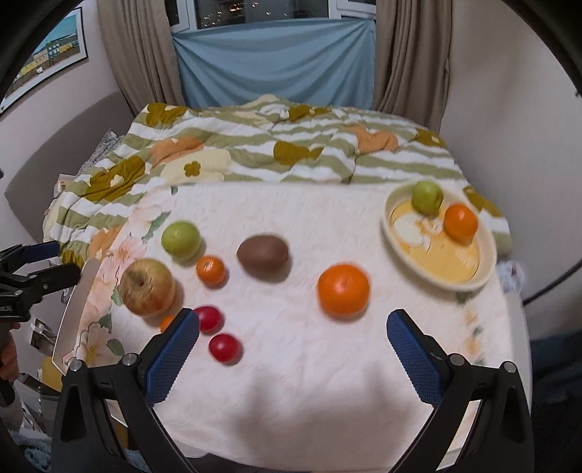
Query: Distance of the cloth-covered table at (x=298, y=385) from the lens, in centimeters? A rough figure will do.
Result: Approx. 19 cm.
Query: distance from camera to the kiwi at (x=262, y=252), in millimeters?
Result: Approx. 248 mm.
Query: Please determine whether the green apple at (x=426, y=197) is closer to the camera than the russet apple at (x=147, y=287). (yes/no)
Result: No.
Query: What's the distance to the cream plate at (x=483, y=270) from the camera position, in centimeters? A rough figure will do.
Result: Approx. 23 cm.
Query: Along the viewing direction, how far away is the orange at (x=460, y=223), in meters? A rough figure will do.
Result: Approx. 0.25 m.
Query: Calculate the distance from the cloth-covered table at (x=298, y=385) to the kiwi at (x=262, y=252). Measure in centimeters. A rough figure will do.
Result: Approx. 15 cm.
